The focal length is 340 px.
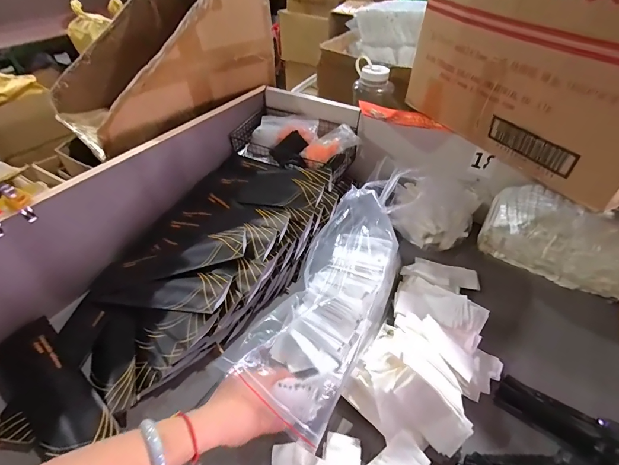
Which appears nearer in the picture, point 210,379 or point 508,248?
point 210,379

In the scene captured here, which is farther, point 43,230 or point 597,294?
point 597,294

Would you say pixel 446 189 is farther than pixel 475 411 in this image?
Yes

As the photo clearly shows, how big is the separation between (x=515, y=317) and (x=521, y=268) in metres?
0.131

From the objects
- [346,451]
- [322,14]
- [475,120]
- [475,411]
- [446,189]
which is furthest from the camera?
[322,14]

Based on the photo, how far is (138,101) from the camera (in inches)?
27.26

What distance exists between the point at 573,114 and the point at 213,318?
0.604 m

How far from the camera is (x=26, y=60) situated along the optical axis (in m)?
1.981

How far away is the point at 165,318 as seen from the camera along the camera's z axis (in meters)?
0.549

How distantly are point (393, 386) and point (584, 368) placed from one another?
35.5 centimetres

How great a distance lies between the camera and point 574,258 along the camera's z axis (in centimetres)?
62.1

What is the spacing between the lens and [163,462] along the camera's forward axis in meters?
0.330

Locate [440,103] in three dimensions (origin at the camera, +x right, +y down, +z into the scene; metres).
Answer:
(0.266, -0.261, 0.686)

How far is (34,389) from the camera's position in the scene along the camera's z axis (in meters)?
0.480

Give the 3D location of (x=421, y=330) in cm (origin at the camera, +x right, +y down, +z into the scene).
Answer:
(16.9, 14.7, 51.2)

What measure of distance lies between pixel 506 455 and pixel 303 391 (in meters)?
0.277

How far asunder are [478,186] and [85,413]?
0.803 metres

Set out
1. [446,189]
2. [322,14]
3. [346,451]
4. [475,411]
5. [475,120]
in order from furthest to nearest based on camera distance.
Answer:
[322,14], [446,189], [475,120], [475,411], [346,451]

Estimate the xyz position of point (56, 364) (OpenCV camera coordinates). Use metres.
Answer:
(-0.375, 0.195, 0.501)

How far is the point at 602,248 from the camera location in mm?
592

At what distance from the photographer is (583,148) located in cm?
49.6

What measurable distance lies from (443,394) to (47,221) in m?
0.631

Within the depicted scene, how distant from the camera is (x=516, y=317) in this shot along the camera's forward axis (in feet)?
2.008
